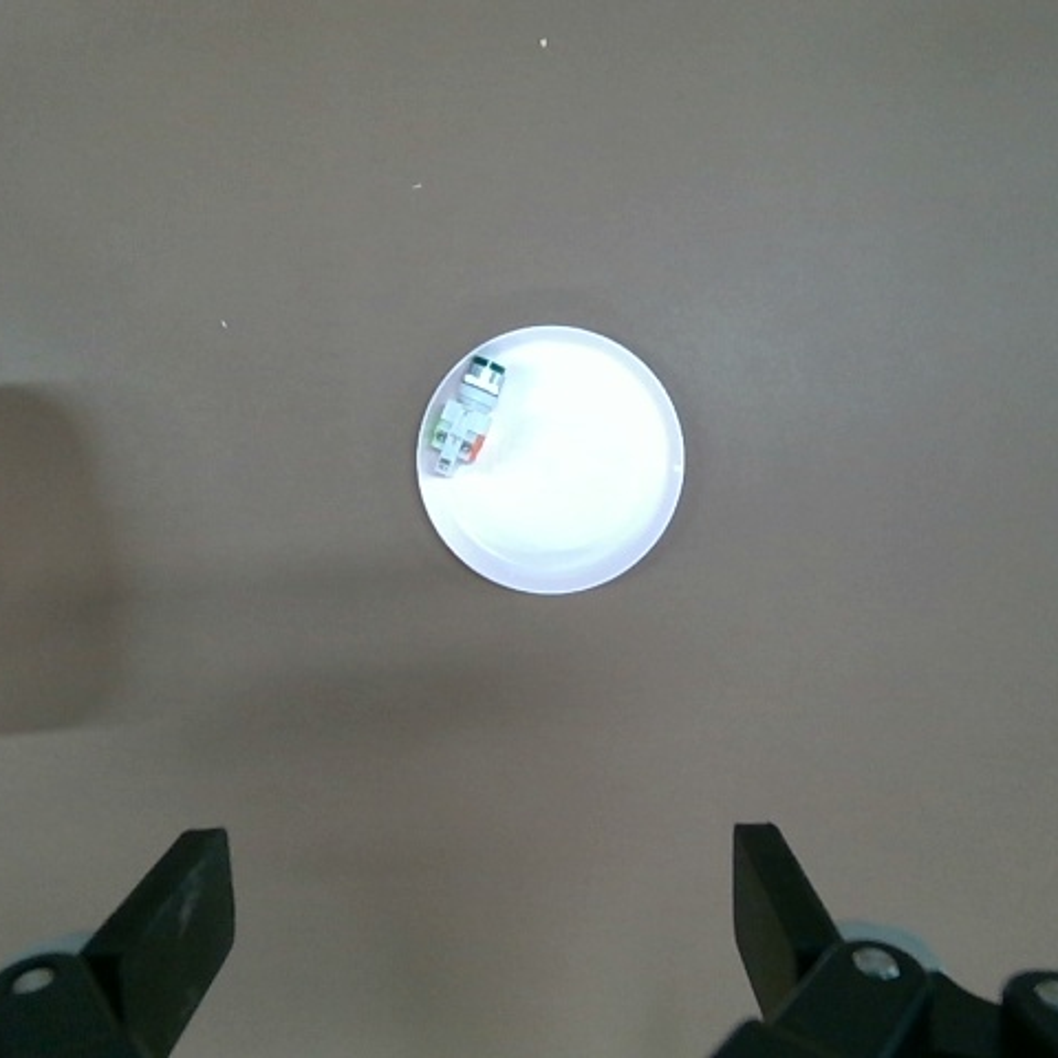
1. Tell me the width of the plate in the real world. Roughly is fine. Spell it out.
seven inches
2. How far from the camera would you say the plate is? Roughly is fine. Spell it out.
twenty-four inches
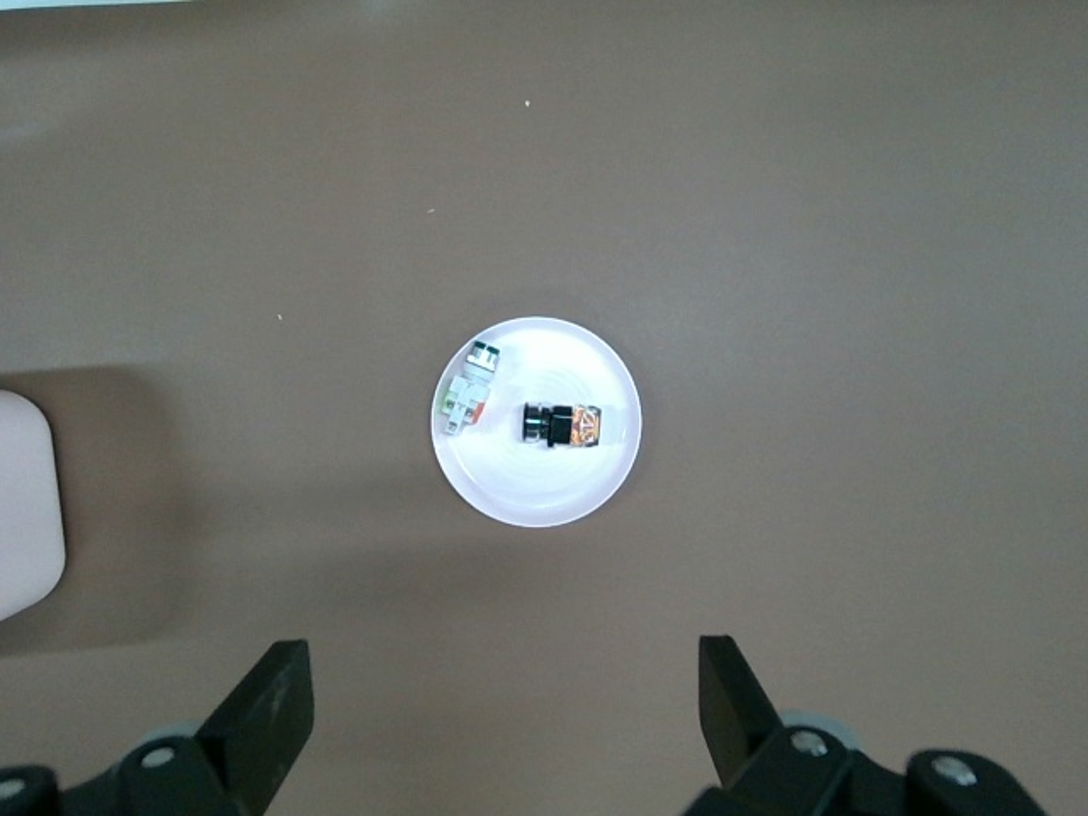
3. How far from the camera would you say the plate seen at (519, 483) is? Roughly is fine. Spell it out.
twenty-three inches
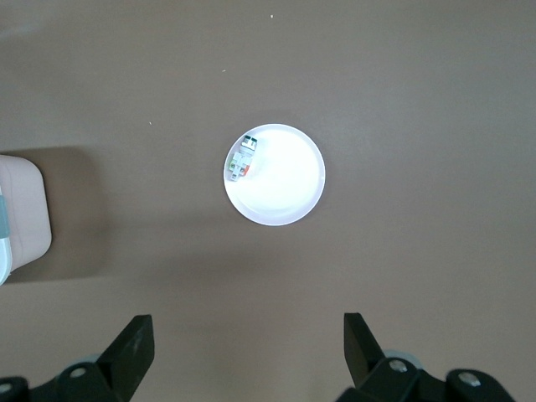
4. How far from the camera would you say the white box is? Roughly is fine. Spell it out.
twenty-one inches
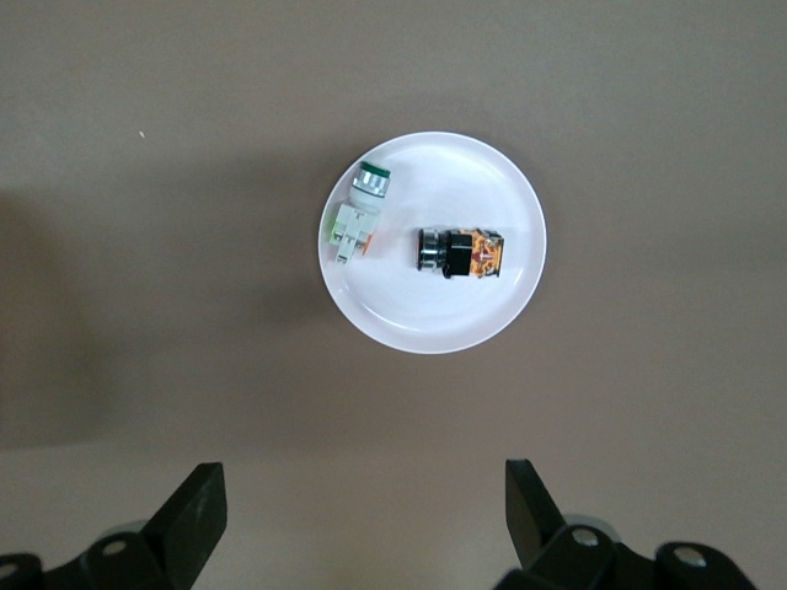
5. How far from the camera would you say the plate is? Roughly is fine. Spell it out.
fifteen inches
